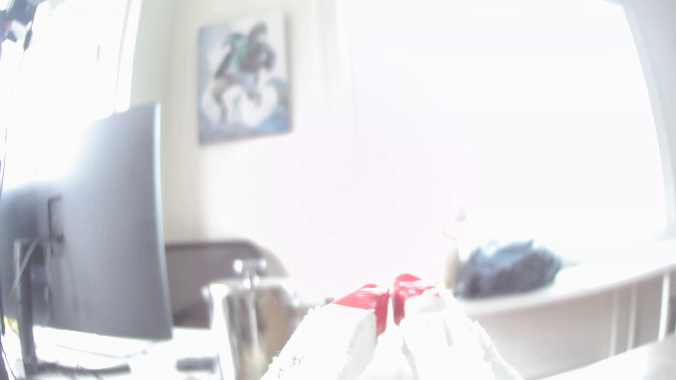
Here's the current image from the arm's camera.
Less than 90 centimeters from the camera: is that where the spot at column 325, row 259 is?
No
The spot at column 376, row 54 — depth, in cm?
114.2 centimeters
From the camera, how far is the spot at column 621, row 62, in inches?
41.7 inches
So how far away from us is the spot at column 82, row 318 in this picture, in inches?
22.5 inches
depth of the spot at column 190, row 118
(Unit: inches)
47.1 inches
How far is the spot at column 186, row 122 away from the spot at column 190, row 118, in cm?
1.9 centimeters
